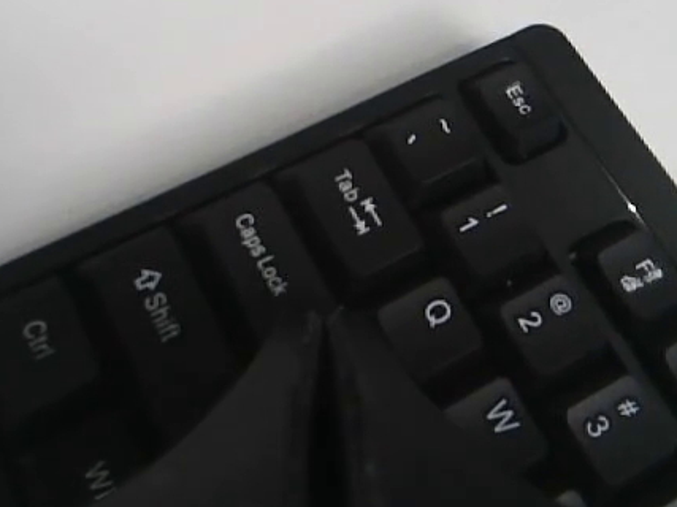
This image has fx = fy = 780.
<question>How much farther than pixel (298, 355) is pixel (471, 384) from the camera, in millimeters? Answer in JSON.</question>
<answer>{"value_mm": 31}</answer>
<question>From the camera's point of view, is pixel (232, 106) more than 70 millimetres away? Answer in JSON.</question>
<answer>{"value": true}</answer>
<question>the depth at pixel (668, 430), in millimeters? Answer in JSON.</question>
<answer>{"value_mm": 131}</answer>
<question>depth of pixel (341, 178)
I need it in millimeters. Answer in JSON.</question>
<answer>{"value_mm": 137}</answer>
<question>What is the distance between the camera and pixel (566, 105), in millimeters? Answer in JSON.</question>
<answer>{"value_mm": 150}</answer>
<question>please estimate depth for pixel (275, 235)
I need it in millimeters. Answer in JSON.</question>
<answer>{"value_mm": 133}</answer>
